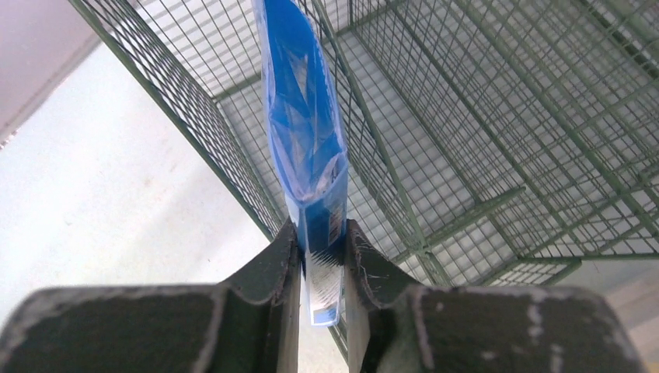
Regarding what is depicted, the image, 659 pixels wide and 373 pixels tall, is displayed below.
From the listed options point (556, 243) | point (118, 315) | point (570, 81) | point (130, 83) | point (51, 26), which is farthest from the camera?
point (51, 26)

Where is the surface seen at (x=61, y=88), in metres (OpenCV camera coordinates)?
(-0.318, -0.117, 0.389)

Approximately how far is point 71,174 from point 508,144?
1.517 ft

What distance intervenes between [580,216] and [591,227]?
0.013 m

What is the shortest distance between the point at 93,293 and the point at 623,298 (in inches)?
14.11

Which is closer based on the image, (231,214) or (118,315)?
(118,315)

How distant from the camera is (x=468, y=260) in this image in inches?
12.09

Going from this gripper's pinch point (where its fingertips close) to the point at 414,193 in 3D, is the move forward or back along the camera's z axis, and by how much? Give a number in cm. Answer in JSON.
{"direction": "forward", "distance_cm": 17.5}

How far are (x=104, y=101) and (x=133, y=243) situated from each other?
172 mm

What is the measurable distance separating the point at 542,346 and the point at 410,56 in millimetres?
370

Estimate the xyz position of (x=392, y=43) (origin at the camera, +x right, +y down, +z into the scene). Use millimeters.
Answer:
(68, -158, 365)

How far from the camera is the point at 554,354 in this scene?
0.100 ft

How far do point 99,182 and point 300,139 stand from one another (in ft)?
1.182

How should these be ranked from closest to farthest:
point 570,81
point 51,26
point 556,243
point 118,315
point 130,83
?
1. point 118,315
2. point 556,243
3. point 570,81
4. point 130,83
5. point 51,26

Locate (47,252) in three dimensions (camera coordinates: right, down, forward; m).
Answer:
(-0.295, 0.067, 0.345)

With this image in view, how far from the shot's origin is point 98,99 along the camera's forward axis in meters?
0.382

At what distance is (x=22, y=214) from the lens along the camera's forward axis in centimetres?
35.7

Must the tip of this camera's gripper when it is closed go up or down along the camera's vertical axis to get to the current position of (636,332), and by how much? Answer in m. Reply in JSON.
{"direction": "down", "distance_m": 0.076}

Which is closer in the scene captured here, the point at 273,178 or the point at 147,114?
the point at 273,178

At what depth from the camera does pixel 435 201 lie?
12.66 inches

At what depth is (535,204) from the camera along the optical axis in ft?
1.025

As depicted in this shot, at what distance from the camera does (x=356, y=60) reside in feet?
1.190

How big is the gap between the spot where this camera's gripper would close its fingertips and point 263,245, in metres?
0.193

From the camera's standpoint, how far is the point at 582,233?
305 mm

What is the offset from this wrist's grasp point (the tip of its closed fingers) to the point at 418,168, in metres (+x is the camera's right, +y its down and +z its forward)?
(0.088, -0.037, 0.181)

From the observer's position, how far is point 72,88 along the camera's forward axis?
38.8cm
